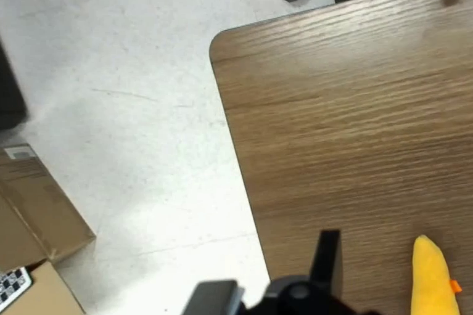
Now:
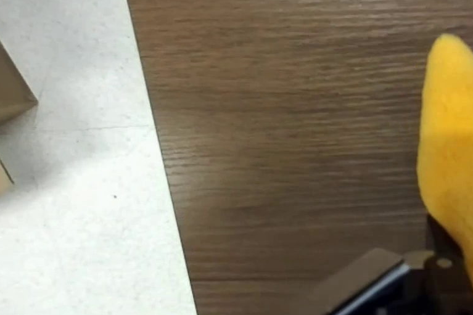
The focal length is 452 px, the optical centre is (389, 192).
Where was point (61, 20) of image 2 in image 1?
[115, 168]
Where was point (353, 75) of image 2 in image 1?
[396, 275]
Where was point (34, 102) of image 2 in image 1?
[93, 237]
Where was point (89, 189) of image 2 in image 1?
[142, 305]
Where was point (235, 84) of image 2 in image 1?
hidden
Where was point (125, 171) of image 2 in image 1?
[173, 285]
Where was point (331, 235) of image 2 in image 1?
out of view
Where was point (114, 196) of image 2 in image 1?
[165, 309]
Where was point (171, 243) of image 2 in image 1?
out of view
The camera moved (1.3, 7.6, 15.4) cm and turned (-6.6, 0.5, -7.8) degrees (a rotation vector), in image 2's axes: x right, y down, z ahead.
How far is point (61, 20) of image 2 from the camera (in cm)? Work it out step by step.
Same point in image 1: (115, 168)
Lens distortion: small
Corrected for the turn = (115, 168) rotated by (6.6, -0.5, 7.8) degrees = (114, 77)
Shift in y = 77 - 20 = 57 px
Pixels from centre = 77 - 192 = -115 px
Depth = (focal length · move down - pixels from centre · move ahead) / shift = (452 · 7.6 - (-115) · 15.4) / 57 = (3435.2 - (-1771)) / 57 = 5206.2 / 57 = 91.3 cm
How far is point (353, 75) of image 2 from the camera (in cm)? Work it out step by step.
Same point in image 1: (396, 275)
Lens distortion: small
Corrected for the turn = (396, 275) rotated by (6.6, -0.5, 7.8) degrees = (384, 222)
Shift in y = 222 - 75 = 147 px
Pixels from centre = 222 - 192 = 30 px
Depth = (focal length · move down - pixels from centre · move ahead) / shift = (452 · 7.6 - 30 · 15.4) / 147 = (3435.2 - 462) / 147 = 2973.2 / 147 = 20.2 cm
